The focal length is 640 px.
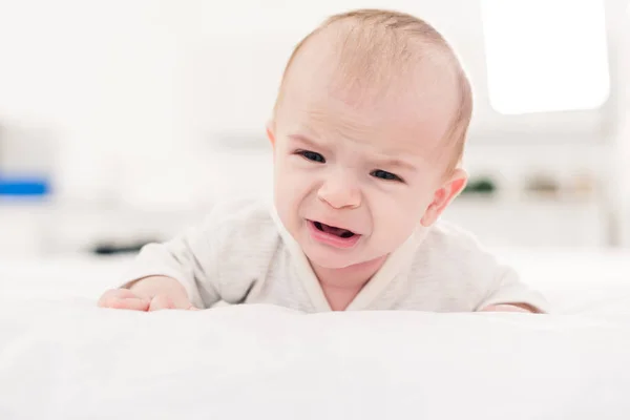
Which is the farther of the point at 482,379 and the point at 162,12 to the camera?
the point at 162,12

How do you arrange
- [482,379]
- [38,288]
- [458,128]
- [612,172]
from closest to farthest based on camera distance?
[482,379], [458,128], [38,288], [612,172]

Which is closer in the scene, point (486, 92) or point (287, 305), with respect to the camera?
point (287, 305)

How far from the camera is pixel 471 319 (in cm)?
55

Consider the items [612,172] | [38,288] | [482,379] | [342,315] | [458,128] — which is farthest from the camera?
[612,172]

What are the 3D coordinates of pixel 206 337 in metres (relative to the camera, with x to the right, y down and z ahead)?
(-0.08, 0.10, 0.49)

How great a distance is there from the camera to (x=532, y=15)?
3947mm

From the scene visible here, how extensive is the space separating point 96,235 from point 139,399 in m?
3.60

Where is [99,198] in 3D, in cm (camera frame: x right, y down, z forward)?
(-125, -6, 372)

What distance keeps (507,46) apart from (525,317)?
3636 mm

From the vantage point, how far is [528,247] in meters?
3.76

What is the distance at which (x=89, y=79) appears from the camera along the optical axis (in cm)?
407

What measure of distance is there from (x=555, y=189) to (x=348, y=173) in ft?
10.8

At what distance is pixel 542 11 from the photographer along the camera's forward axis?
12.9ft

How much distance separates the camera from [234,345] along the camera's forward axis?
478 mm

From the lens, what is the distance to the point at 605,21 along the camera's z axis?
3846 millimetres

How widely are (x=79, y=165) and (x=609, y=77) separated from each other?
327 centimetres

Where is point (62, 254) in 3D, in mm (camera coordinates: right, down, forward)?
(-1477, 261, 3756)

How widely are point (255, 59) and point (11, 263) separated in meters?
2.48

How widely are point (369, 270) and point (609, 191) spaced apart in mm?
3285

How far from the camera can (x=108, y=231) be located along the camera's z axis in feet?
12.6

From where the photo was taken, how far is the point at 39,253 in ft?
11.8
